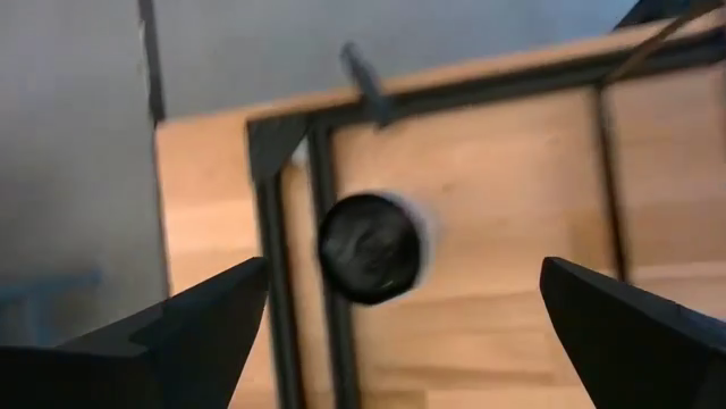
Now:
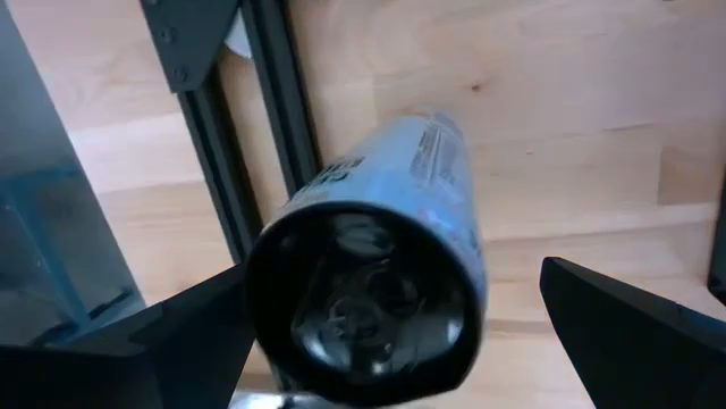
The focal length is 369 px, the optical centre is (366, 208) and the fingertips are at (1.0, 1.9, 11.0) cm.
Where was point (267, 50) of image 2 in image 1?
[317, 161]
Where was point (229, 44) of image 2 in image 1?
[292, 159]
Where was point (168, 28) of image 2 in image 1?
[260, 146]
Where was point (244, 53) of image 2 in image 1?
[299, 164]
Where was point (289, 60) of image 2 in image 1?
[329, 168]
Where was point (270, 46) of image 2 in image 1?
[320, 159]
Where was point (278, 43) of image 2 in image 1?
[324, 158]
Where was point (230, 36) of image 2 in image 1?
[293, 154]
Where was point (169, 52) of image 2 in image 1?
[255, 159]
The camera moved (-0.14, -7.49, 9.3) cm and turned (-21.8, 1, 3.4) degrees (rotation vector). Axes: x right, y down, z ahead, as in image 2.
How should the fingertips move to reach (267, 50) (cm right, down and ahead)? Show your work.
Same point in image 1: (317, 161)
Lens distortion: small
Without the rotation = (317, 161) rotated by (21.8, -1, -3.4) degrees = (296, 7)
Disparity in y = 7 - 50 = -43 px
Pixels from centre = 7 - 208 = -201 px
Depth = (focal length × move down - pixels from centre × move ahead) / disparity = (369 × (-7.49) - (-201) × 9.3) / (-43) = (-2763.81 - (-1869.3)) / (-43) = -894.51 / (-43) = 20.8 cm
Right of the camera = (x - centre x) × depth / focal length = (267 - 366) × 20.8 / 369 = -5.6 cm
Down from the camera = (y - centre y) × depth / focal length = (50 - 208) × 20.8 / 369 = -8.9 cm
Offset = (right, down, depth) - fingertips = (-5.6, -8.9, 20.8) - (1.0, 1.9, 11.0) = (-6.6, -10.8, 9.8) cm
Between the fingers? no
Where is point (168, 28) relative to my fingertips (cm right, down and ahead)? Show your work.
Same point in image 1: (260, 146)
Lens distortion: small
Without the rotation = (260, 146) rotated by (21.8, -1, -3.4) degrees = (228, -9)
Disparity in x = 228 - 168 = 60 px
Pixels from centre = 228 - 366 = -138 px
Depth = (focal length × move right - pixels from centre × move ahead) / disparity = (369 × (-0.14) - (-138) × 9.3) / 60 = (-51.66 - (-1283.4)) / 60 = 1231.74 / 60 = 20.5 cm
Right of the camera ≈ -11.2 cm
Down from the camera ≈ -10.1 cm
Offset = (right, down, depth) - fingertips = (-11.2, -10.1, 20.5) - (1.0, 1.9, 11.0) = (-12.2, -12.0, 9.5) cm
Between the fingers? no
